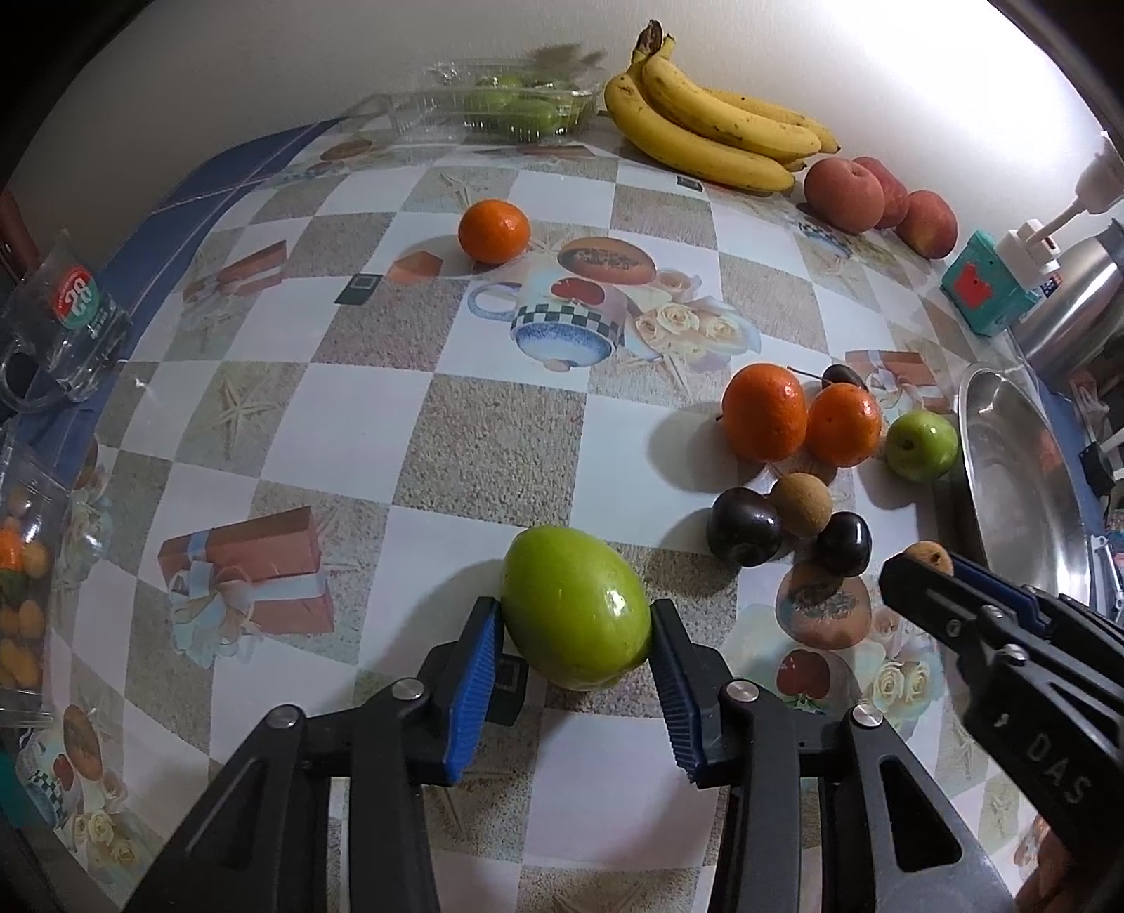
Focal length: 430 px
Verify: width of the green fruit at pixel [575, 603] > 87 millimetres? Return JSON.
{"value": false}
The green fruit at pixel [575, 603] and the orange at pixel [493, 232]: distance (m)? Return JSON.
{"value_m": 0.176}
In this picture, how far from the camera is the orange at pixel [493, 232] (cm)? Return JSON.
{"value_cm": 17.9}
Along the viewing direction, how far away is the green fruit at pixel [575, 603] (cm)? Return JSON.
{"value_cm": 10.4}
